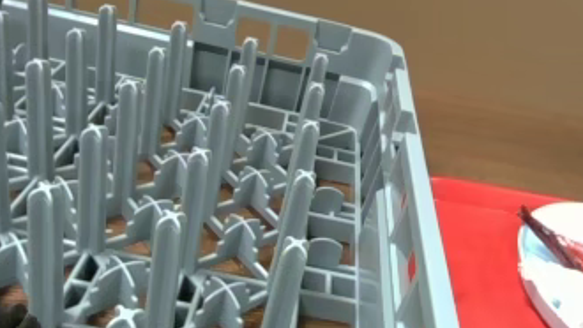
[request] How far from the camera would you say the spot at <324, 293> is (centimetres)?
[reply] Depth: 32.8 centimetres.
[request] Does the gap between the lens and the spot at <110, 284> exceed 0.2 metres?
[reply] Yes
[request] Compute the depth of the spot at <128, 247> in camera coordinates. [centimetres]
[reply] It's about 33.3 centimetres away.
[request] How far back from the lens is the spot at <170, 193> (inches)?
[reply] It's 14.9 inches away.
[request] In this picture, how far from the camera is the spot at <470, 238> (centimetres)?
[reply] Looks like 41.4 centimetres.
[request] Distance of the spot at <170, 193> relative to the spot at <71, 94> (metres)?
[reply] It's about 0.101 metres.
